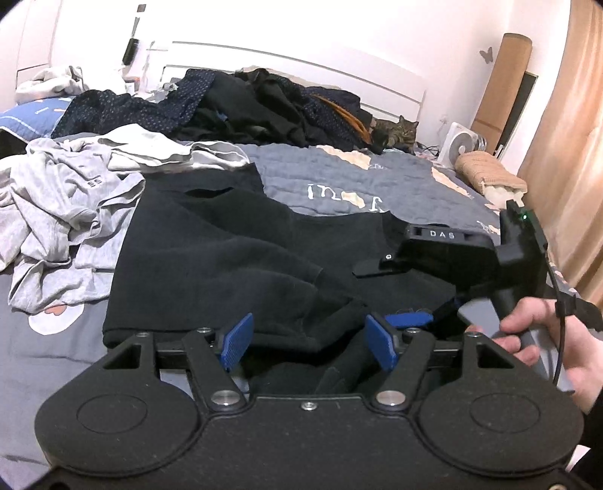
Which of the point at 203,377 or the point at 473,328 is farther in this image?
the point at 473,328

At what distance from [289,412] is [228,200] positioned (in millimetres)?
307

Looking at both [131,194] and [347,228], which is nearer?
[131,194]

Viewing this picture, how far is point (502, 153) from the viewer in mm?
1645

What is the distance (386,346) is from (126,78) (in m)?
2.067

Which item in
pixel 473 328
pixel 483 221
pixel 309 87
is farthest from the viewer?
pixel 309 87

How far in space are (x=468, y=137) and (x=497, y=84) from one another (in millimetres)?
558

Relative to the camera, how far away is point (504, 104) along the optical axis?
58.41 inches

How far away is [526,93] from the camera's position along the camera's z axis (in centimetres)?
135.0

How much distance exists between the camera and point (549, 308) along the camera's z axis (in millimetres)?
156

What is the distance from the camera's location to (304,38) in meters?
1.378

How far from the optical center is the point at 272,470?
3.9 centimetres

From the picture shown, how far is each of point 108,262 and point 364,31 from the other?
6.269ft

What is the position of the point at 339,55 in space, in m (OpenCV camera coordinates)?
(0.189, -1.215, 1.463)

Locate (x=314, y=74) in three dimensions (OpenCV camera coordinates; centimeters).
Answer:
(3.3, -108.1, 150.8)

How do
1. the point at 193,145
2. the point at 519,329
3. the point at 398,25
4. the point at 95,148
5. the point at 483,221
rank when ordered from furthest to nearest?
the point at 398,25 → the point at 483,221 → the point at 193,145 → the point at 95,148 → the point at 519,329

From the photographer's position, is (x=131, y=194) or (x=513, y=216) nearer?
(x=513, y=216)

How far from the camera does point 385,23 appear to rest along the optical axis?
4.514ft

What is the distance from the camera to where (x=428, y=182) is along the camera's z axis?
940 mm

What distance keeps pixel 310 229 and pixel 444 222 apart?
1.372 feet

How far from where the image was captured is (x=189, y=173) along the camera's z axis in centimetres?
44.2

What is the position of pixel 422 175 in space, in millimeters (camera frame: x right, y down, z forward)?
(439, -285, 1016)

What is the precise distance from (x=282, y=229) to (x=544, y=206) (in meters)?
1.744
